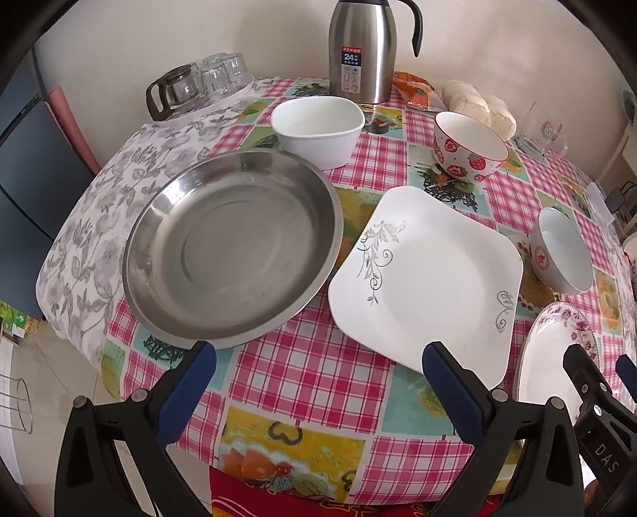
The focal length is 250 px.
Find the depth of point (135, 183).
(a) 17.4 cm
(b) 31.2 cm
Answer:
(b)
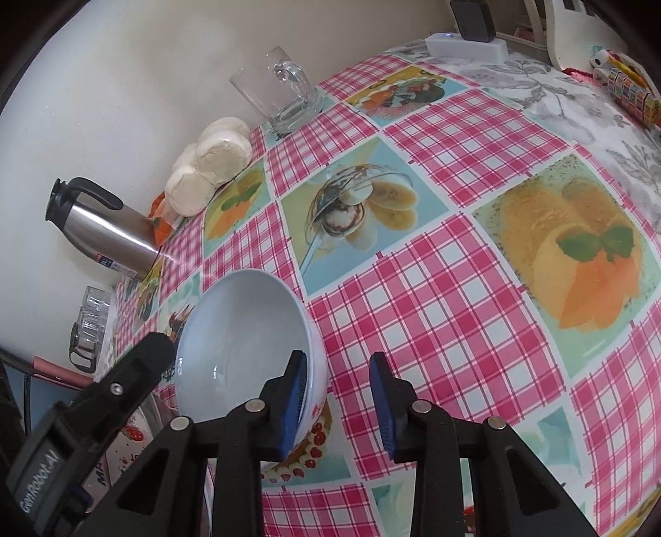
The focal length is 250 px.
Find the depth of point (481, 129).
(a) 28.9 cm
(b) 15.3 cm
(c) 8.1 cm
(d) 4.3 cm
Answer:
(b)
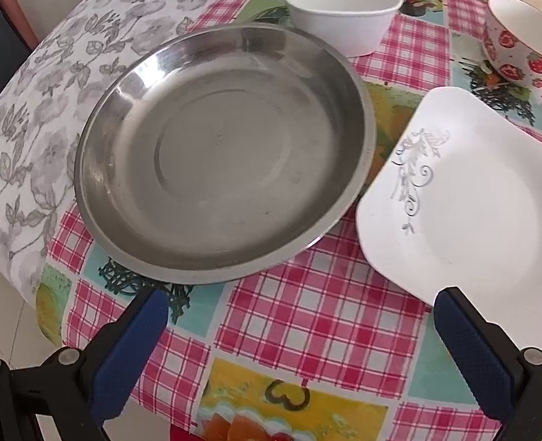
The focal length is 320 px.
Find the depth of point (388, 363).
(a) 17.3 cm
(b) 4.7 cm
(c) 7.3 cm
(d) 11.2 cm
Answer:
(a)
